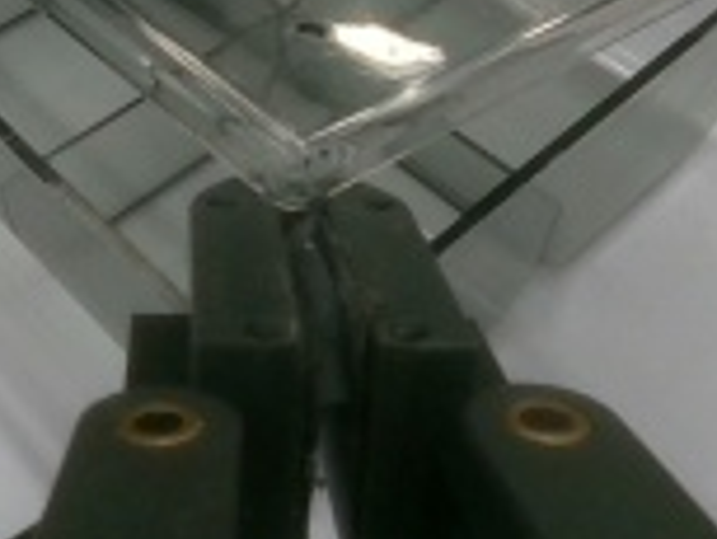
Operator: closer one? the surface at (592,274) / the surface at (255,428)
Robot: The surface at (255,428).
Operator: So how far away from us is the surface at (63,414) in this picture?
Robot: 16.4 cm.
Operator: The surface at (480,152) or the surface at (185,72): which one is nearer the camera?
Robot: The surface at (185,72).
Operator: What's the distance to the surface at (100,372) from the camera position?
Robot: 16.8 cm.
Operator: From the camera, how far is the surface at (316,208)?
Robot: 9.6 cm.
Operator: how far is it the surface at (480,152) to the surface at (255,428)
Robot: 12.8 cm.
